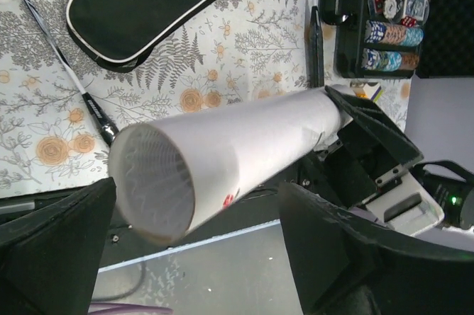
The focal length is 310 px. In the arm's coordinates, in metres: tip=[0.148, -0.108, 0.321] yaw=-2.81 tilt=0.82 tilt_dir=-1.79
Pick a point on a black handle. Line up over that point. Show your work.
Black handle: pixel (106, 127)
Going straight down, the gripper lands at: (196, 188)
Offset right in the picture ≈ 0.020 m, after correcting for the viewing angle (in raw pixels, the point is left of the landing spot)
Offset up in the picture ≈ -0.004 m
Picture right, in the arm's axes = (cos(yaw), sin(yaw)) = (cos(-2.81), sin(-2.81)) = (-0.946, -0.326)
Picture up, in the arm's axes = (-sin(yaw), cos(yaw)) = (0.326, -0.946)
Move = offset right × picture right + offset up × picture up = 0.020 × (-0.946, -0.326) + (-0.004) × (0.326, -0.946) = (-0.020, -0.003) m
Goal = tip + move = (0.148, -0.108) + (-0.020, -0.003) = (0.128, -0.111) m
Distance to move = √((-0.020)² + (-0.003)²) = 0.02022 m
Lined up already (within 0.02 m)? 0.02022 ≥ 0.02, so no
